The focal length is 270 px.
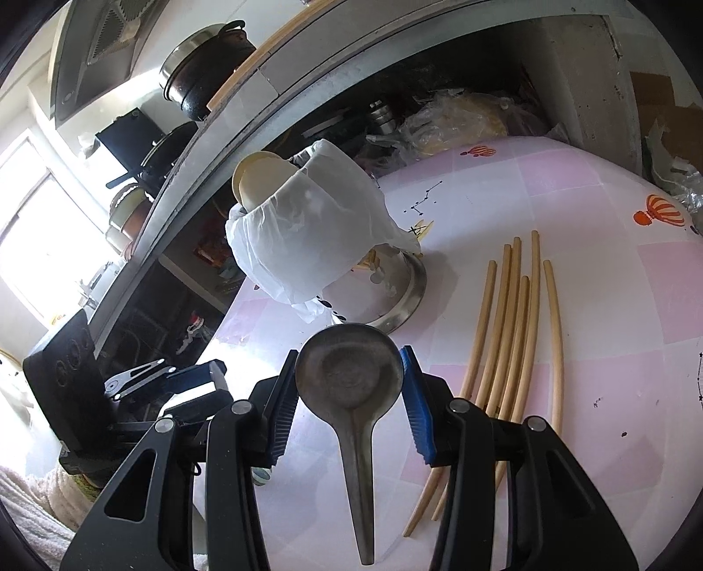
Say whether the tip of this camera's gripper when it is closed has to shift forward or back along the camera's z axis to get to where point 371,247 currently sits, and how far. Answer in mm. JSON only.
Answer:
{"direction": "forward", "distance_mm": 73}

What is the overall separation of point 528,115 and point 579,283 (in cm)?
44.1

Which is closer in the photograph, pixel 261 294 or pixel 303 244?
pixel 303 244

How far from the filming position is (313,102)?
0.34 metres

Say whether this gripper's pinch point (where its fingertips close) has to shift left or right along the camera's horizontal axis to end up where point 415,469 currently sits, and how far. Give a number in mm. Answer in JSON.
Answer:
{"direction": "right", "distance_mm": 47}

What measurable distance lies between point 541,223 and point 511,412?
0.615ft

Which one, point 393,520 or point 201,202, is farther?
point 201,202

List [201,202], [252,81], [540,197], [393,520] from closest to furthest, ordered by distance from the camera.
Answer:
[393,520] < [540,197] < [252,81] < [201,202]

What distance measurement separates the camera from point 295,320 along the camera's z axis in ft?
1.20

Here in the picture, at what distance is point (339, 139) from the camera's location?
769 millimetres

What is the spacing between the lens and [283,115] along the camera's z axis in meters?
0.37

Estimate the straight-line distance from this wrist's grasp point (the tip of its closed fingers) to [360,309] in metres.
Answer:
0.12

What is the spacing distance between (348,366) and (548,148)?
404 millimetres

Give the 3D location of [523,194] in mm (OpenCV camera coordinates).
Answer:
(203, -111, 252)

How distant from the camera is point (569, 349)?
14.1cm

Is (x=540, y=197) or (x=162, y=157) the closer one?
(x=540, y=197)

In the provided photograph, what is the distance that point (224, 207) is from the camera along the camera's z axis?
116.3cm

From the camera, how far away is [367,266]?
0.740 feet

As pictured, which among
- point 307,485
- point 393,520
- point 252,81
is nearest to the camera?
point 393,520

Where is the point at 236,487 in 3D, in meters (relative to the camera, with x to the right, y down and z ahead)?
(-0.026, 0.046, 0.046)

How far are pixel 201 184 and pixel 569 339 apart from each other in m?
0.67

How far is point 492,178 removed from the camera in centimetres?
30.0

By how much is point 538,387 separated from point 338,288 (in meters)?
0.18

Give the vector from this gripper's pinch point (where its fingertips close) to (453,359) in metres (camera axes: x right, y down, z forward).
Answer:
(0.083, 0.019, 0.070)

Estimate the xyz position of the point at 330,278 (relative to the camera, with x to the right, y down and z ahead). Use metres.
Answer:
(-0.014, -0.009, 0.201)

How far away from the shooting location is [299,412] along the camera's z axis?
0.839 feet

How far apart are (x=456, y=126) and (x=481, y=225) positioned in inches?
9.48
